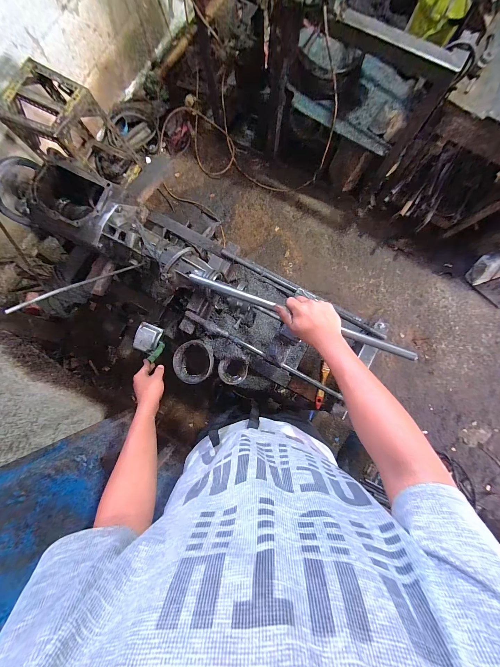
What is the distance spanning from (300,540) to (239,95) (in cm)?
193.5

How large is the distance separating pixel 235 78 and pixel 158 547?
1963 millimetres

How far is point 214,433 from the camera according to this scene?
494mm

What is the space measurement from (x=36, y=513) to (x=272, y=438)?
0.679 m

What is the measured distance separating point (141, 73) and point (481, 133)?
1.784m

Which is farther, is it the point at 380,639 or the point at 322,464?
the point at 322,464

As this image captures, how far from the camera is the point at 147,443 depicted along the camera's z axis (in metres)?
0.470

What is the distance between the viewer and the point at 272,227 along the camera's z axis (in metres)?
1.428

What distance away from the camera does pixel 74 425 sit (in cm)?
102.6

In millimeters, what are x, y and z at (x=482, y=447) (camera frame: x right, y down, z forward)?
(1261, 622, 1312)

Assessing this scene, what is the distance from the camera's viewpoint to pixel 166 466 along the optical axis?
1.063m

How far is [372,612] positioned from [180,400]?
1.324 meters

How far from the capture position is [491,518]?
1.279 m

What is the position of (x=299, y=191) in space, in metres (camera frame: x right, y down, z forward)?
(0.295, -0.853, 1.452)

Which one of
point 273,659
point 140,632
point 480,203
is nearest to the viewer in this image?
point 273,659

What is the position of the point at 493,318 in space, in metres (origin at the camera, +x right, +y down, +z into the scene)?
(1.403, -0.089, 1.389)

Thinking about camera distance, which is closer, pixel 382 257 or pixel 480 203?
pixel 480 203

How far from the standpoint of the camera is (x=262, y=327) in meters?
1.142

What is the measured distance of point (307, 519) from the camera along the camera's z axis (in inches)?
10.42

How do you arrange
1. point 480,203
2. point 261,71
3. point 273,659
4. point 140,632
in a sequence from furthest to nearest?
point 261,71 → point 480,203 → point 140,632 → point 273,659

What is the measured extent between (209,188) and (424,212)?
1.171m

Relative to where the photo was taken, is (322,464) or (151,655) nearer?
(151,655)

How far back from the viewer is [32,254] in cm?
141.8
